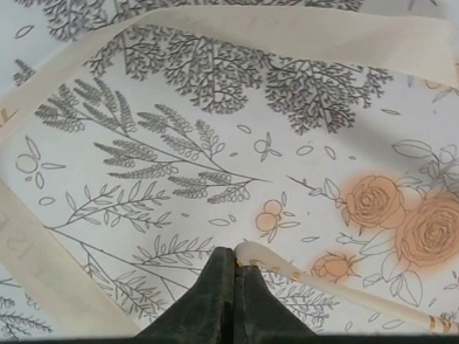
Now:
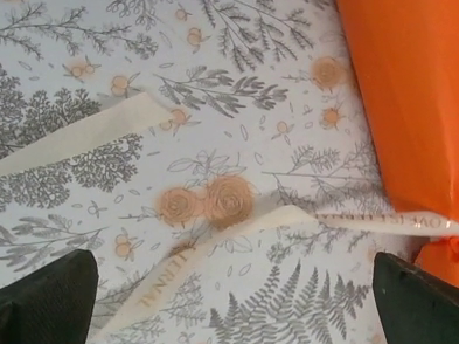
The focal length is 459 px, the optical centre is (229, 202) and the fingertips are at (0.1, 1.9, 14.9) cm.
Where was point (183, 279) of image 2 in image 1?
[315, 296]
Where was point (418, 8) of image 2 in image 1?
out of view
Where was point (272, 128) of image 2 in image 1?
out of view
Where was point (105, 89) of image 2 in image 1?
out of view
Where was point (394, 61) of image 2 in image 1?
out of view
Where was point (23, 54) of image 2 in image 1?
out of view
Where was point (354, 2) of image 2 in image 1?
out of view
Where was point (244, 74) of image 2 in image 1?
out of view
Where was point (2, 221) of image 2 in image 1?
[131, 95]
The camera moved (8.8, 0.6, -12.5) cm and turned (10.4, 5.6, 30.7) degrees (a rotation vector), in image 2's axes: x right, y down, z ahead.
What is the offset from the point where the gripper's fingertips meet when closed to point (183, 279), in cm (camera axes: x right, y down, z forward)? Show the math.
Same point in image 1: (315, 296)
Lens distortion: small
Corrected for the turn = (315, 296) rotated by (-10.4, -5.6, -30.7) degrees = (333, 332)
Disparity in x = 333 - 183 = 150 px
Pixels from centre = 333 - 229 = 104 px
Depth = (focal length × move right - pixels from centre × move ahead) / disparity = (459 × 8.8 - 104 × (-12.5)) / 150 = (4039.2 - (-1300)) / 150 = 5339.2 / 150 = 35.6 cm
Right of the camera = (x - centre x) × depth / focal length = (183 - 229) × 35.6 / 459 = -3.6 cm
Down from the camera = (y - centre y) × depth / focal length = (279 - 202) × 35.6 / 459 = 6.0 cm
Offset = (right, down, depth) - fingertips = (-3.6, 6.0, 35.6) - (0.1, 1.9, 14.9) = (-3.7, 4.1, 20.7) cm
Would the fingertips close on that exact spot? no
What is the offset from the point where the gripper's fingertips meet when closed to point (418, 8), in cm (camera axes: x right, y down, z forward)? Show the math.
Same point in image 1: out of view, so can't triangulate
Estimated depth ≈ 31.1 cm
Right of the camera ≈ 13.0 cm
Down from the camera ≈ -13.2 cm
Offset = (right, down, depth) - fingertips = (13.0, -13.2, 31.1) - (0.1, 1.9, 14.9) = (12.9, -15.1, 16.2) cm
Would the fingertips close on that exact spot? no
